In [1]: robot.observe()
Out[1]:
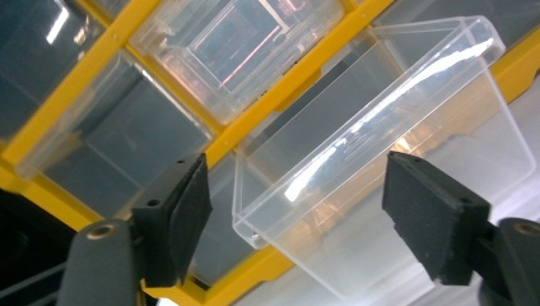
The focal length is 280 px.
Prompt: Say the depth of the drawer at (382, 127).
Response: 10cm

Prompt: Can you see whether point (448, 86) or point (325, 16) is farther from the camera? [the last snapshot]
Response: point (325, 16)

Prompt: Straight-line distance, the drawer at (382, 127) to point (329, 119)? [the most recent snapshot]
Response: 9cm

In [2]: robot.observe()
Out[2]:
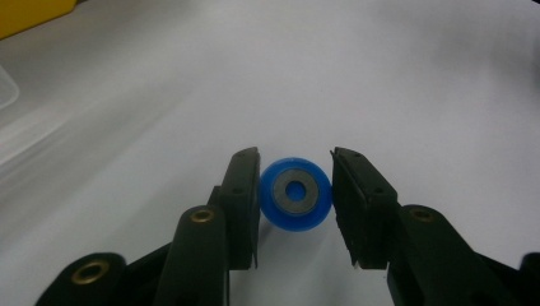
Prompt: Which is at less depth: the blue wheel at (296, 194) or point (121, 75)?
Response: the blue wheel at (296, 194)

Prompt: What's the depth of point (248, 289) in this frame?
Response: 12cm

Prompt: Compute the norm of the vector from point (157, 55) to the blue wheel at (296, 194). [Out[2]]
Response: 14cm

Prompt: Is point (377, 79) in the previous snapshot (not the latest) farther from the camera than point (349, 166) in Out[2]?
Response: yes

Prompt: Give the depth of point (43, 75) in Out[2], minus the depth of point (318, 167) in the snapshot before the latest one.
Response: 5cm

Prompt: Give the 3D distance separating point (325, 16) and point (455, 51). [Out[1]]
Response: 10cm

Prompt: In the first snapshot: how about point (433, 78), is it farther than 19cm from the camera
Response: no

